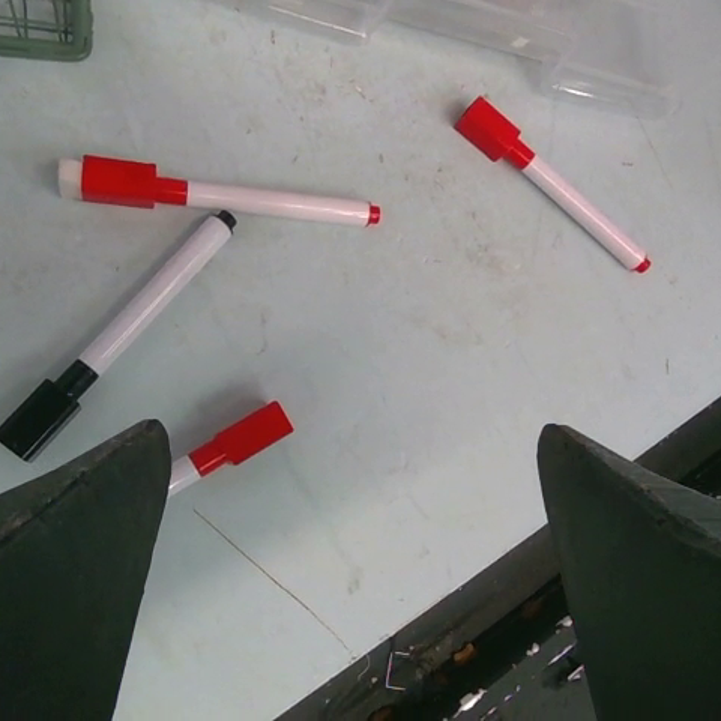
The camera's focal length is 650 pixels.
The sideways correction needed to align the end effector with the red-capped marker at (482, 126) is 5cm right.
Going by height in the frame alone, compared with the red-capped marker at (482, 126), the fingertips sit lower.
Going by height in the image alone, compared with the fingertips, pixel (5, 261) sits higher.
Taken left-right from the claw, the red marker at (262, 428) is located 3cm left.
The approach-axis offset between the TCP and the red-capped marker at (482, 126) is 16cm.
